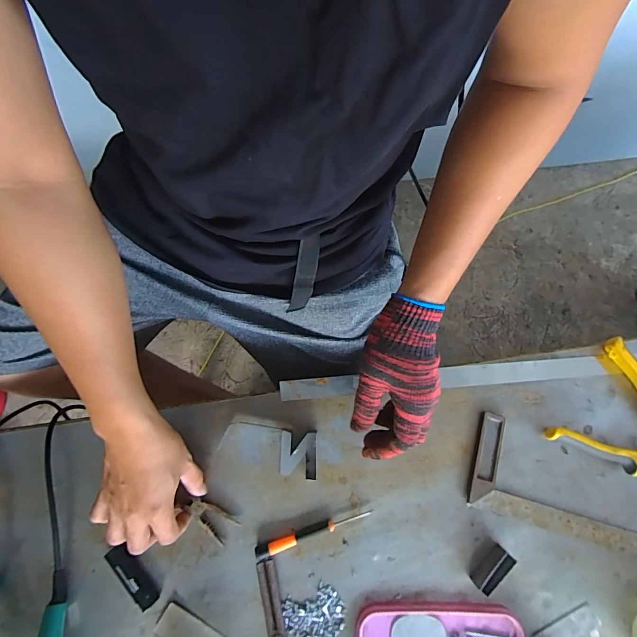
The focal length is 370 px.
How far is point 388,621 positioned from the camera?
1.405ft

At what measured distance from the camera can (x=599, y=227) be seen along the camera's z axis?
134.8cm

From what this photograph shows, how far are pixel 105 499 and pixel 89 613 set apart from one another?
0.582 ft

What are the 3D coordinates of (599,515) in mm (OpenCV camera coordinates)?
(338, 237, 451)

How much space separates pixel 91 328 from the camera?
340 millimetres

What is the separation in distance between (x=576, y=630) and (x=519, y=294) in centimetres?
106.1

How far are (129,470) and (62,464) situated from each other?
178mm

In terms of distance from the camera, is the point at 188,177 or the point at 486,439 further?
the point at 486,439

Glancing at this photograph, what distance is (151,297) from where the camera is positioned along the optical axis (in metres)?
0.51

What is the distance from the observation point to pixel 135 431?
0.36m

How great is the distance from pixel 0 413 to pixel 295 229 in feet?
4.41

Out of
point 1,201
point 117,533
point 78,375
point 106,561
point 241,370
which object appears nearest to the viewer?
point 1,201

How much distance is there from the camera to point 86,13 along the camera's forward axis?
0.22 meters

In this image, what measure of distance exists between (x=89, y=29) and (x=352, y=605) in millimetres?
581

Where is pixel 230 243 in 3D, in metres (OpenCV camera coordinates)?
(-0.101, -0.085, 0.426)

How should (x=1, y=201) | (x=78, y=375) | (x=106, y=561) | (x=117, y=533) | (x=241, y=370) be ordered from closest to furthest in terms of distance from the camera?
(x=1, y=201) < (x=78, y=375) < (x=117, y=533) < (x=106, y=561) < (x=241, y=370)

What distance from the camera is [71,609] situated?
1.445 feet

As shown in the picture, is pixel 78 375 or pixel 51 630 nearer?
pixel 78 375

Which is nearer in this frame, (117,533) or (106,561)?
(117,533)

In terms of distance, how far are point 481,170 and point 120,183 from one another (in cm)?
41.8

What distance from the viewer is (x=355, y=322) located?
1.647 feet

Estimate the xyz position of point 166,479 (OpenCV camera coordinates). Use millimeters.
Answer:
(-155, 165, 383)

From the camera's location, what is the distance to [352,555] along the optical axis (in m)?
0.45
